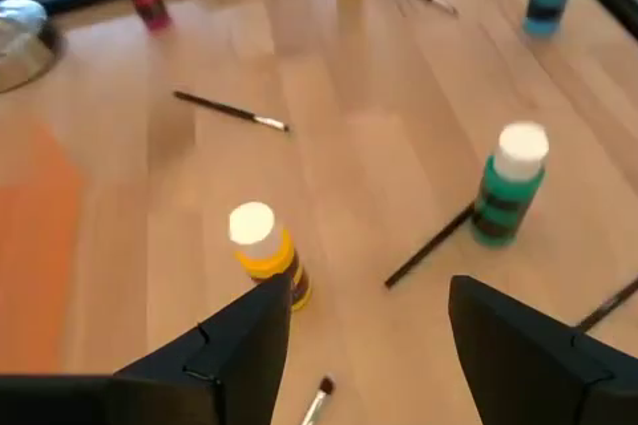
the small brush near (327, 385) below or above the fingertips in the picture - Below
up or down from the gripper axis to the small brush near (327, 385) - Down
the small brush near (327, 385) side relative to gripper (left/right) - Left
